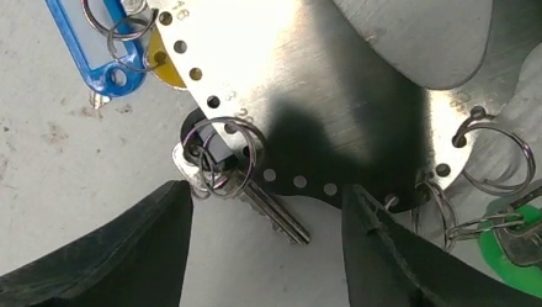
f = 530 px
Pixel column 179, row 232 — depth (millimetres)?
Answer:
133
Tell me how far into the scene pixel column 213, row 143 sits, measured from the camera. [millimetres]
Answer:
175
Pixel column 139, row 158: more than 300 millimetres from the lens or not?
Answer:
No
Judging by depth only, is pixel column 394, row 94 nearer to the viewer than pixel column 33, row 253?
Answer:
Yes
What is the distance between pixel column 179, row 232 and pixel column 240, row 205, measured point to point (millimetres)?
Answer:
49
